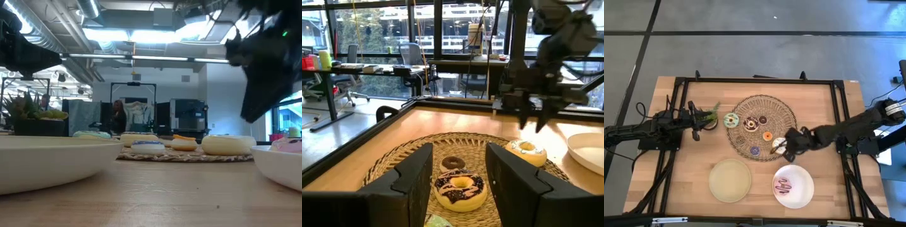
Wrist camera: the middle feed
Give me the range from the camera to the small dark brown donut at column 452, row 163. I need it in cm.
about 43.2 centimeters
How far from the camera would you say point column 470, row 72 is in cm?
about 109.7 centimeters
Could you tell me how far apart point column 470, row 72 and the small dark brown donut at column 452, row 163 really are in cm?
about 74.6 centimeters
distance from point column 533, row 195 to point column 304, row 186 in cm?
about 43.8 centimeters
